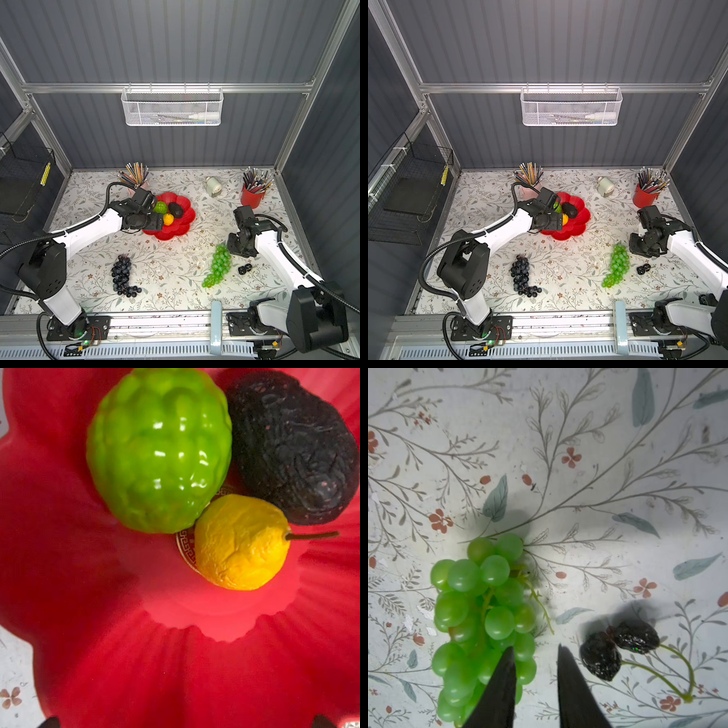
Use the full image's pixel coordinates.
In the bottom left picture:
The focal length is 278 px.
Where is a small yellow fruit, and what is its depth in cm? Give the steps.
Location: (239, 542)
Opposite edges: (194, 532), (287, 554)
Size in the image = sqrt((287 - 194)^2 + (554 - 532)^2) = 96 px
Physical size: about 5.0 cm
Distance = focal length * physical size / size in the image = 278 * 5.0 / 96 = 14.5 cm
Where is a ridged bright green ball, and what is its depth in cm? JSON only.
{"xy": [158, 446], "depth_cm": 10.8}
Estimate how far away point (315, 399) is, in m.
0.145
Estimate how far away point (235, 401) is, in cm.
14.8
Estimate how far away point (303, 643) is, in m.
0.183
